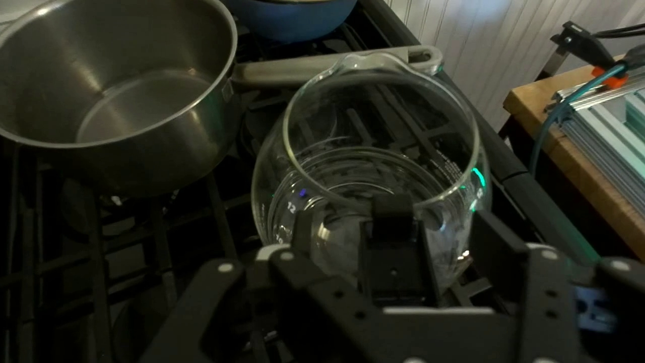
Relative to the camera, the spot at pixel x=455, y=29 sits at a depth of 32in.
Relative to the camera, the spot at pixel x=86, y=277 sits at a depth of 12in.
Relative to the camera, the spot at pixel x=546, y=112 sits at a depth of 20in.
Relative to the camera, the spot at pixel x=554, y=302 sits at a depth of 4in.
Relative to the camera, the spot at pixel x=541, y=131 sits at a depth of 19in.
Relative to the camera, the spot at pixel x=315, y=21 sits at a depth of 16in.
